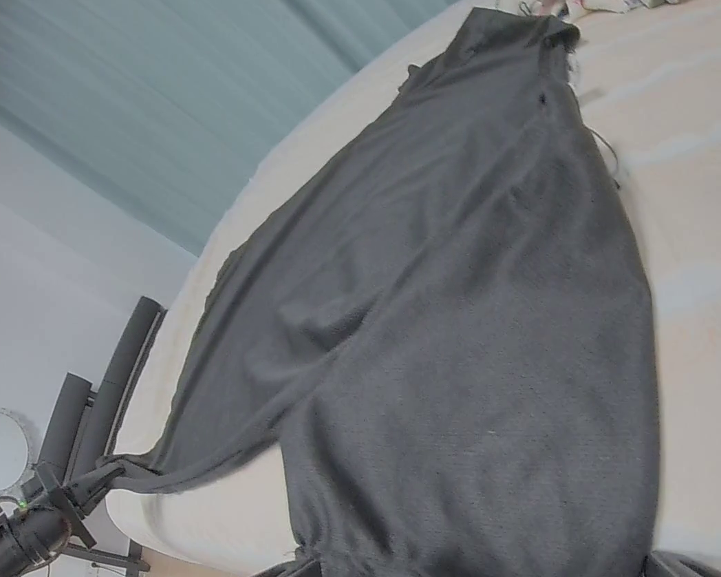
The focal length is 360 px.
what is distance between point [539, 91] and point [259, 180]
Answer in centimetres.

approx. 109.3 cm

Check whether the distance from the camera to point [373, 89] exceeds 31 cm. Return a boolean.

true

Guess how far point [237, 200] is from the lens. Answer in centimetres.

approx. 139.4 cm

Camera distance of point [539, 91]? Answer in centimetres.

approx. 22.0 cm

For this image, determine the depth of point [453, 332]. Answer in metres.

approx. 0.136 m

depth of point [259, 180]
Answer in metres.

approx. 1.199 m

